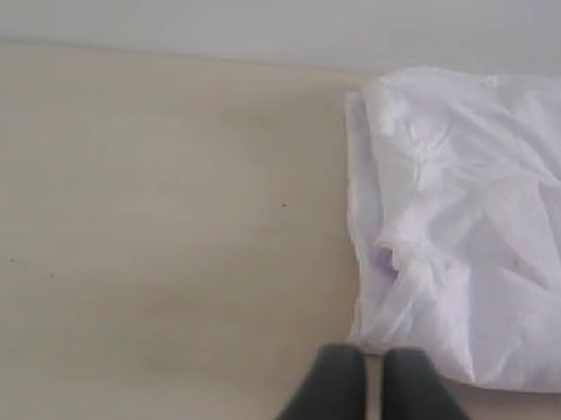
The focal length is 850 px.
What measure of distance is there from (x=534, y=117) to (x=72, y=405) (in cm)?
35.9

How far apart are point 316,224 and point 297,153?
85mm

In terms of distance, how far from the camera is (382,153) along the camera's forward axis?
20.33 inches

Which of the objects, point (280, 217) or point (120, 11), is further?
point (120, 11)

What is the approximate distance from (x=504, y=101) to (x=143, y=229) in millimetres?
269

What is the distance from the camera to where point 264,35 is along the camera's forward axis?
26.76 inches

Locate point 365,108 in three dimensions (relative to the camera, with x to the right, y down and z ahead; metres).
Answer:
(0.057, -0.069, 0.573)

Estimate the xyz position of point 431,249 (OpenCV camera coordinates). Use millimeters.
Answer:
(77, 20, 431)

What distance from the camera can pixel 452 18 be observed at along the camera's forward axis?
0.657 metres

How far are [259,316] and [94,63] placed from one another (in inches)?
12.75

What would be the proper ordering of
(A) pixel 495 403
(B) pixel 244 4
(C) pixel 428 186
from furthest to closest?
1. (B) pixel 244 4
2. (C) pixel 428 186
3. (A) pixel 495 403

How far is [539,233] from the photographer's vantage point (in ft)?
1.474

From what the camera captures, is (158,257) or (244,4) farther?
(244,4)

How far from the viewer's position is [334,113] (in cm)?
62.2

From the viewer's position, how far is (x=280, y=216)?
0.502 m

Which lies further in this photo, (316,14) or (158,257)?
(316,14)

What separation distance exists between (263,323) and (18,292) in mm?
119

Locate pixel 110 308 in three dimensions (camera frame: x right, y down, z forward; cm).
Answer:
(-8.1, 4.7, 42.7)

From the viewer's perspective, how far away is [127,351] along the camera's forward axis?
0.401 m

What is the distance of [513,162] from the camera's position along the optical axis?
1.741 ft

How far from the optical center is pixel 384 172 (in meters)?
0.503

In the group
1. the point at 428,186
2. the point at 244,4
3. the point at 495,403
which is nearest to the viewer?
the point at 495,403

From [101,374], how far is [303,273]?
11.7 centimetres
